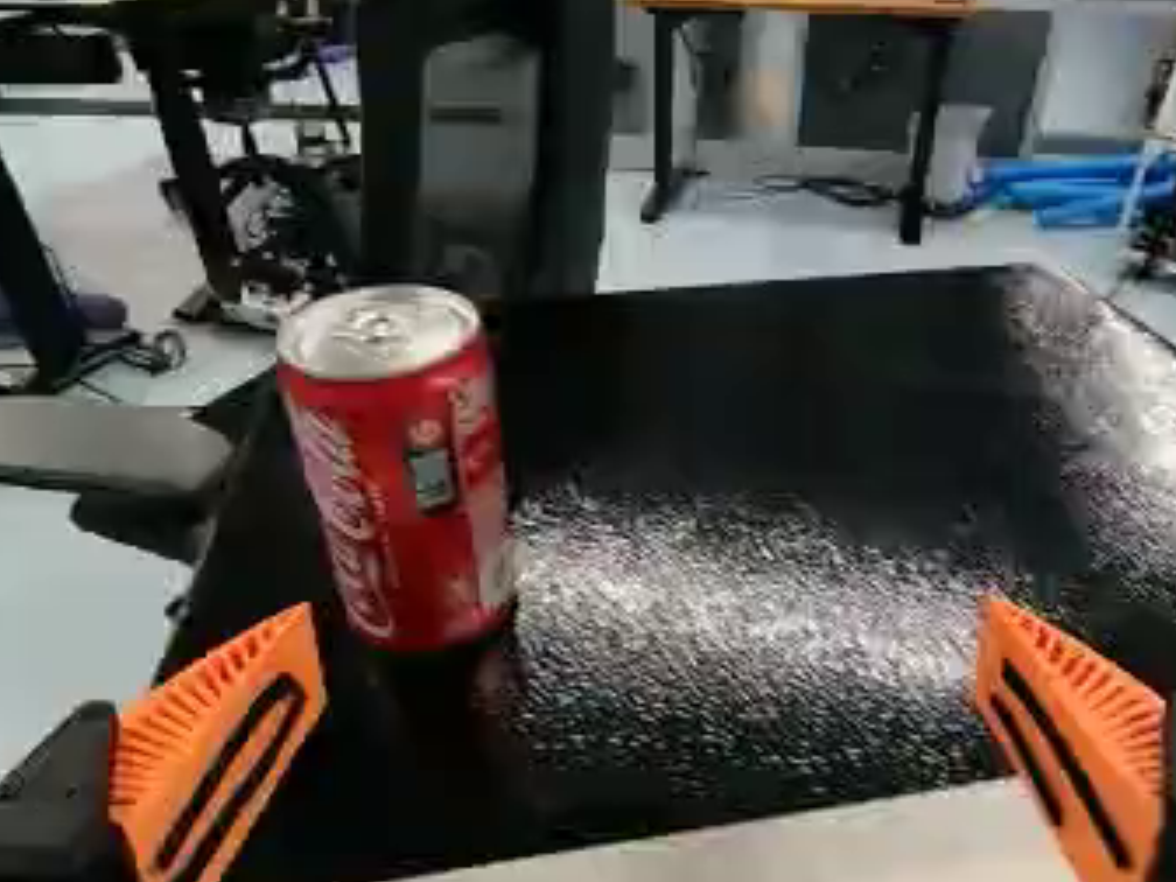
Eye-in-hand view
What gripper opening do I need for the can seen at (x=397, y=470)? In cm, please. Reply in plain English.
In reality, the can seen at (x=397, y=470) is 5.6 cm wide.

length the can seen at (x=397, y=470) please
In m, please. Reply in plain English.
Lengthwise, the can seen at (x=397, y=470) comes in at around 0.112 m.

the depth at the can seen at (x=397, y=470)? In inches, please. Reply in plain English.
The can seen at (x=397, y=470) is at a depth of 9.1 in.

